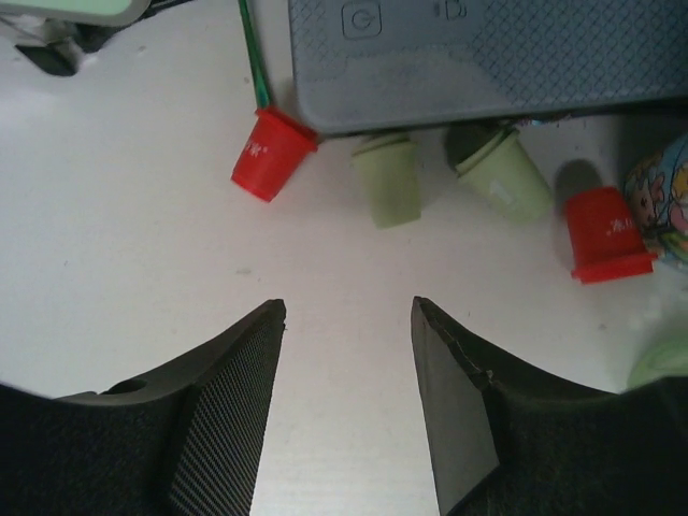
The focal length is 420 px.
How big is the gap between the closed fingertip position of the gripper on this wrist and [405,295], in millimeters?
88

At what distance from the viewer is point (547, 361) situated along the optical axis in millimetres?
222

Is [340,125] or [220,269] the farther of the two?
[220,269]

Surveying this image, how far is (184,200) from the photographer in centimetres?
24.1

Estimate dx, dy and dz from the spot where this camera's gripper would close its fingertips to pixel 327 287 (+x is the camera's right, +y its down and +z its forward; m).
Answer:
(-0.005, -0.003, 0.084)

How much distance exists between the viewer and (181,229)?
24.1cm

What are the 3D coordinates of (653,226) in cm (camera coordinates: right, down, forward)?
(14.0, -1.6, 19.2)

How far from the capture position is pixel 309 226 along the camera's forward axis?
0.234m

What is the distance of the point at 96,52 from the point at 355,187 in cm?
17.4

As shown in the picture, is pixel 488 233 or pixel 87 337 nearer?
pixel 488 233

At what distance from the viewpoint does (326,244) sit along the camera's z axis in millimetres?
233

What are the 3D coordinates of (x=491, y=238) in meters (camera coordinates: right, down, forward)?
(0.077, -0.012, 0.225)

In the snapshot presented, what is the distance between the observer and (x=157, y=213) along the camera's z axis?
242 millimetres

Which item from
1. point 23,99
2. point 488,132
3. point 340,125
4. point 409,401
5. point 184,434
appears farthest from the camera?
point 23,99

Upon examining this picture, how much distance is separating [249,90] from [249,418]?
19.2cm

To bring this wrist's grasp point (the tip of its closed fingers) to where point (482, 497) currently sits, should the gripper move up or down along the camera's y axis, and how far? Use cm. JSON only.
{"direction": "down", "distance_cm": 2.5}

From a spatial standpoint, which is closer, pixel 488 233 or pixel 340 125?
pixel 340 125

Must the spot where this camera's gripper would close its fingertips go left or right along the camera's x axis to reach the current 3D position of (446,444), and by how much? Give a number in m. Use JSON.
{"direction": "right", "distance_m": 0.028}

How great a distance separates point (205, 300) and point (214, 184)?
66mm

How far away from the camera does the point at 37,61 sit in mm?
241

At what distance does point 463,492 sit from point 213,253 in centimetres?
19.2

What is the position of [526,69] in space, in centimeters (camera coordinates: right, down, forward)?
(7.6, -8.1, 17.8)

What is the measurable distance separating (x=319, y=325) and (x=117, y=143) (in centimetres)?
15.9

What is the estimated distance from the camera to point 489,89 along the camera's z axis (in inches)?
7.05

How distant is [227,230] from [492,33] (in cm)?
16.4

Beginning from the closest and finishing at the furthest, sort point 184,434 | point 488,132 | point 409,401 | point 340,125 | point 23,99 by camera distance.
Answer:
1. point 184,434
2. point 340,125
3. point 488,132
4. point 409,401
5. point 23,99

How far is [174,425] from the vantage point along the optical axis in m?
0.061
